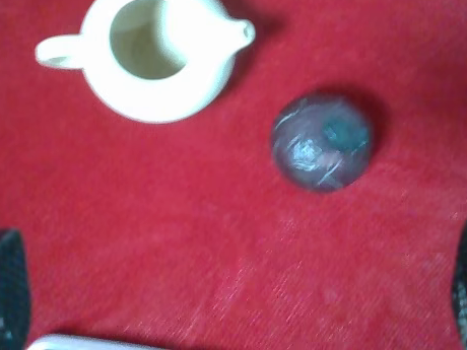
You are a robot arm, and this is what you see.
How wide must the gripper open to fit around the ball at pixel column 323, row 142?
Approximately 2.2 inches
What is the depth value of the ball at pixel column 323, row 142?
Approximately 13.3 inches
